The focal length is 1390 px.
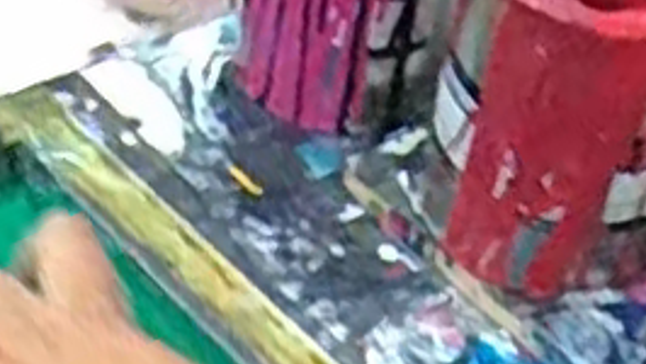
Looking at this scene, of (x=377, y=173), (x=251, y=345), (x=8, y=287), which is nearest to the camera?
(x=8, y=287)

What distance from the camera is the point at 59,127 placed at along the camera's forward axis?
597mm

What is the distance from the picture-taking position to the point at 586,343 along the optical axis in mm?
579

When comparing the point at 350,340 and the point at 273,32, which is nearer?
the point at 350,340

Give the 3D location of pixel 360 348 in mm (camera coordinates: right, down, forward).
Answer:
(16, 70, 590)

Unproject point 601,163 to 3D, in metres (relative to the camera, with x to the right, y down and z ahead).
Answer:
(0.108, -0.007, 0.537)

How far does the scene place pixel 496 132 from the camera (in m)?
0.551

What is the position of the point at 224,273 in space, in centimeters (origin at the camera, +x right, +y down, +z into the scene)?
(-3.8, 3.5, 53.5)

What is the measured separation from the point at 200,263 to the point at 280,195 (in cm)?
11.5

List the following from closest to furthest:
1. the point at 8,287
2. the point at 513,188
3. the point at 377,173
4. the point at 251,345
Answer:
the point at 8,287
the point at 251,345
the point at 513,188
the point at 377,173

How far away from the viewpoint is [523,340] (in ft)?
1.928

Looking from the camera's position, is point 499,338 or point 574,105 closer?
point 574,105

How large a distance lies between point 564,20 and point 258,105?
8.48 inches

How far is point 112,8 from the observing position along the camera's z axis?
2232 mm

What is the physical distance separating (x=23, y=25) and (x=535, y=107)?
187.3 centimetres

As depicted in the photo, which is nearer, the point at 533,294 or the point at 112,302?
the point at 112,302

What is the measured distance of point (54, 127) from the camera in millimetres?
596

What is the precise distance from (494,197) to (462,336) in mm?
65

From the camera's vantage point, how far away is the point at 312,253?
62.3cm

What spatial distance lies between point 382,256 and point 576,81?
146 millimetres

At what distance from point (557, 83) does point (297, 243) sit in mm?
158

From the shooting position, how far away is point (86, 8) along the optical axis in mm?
2258

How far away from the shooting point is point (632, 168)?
0.545 meters
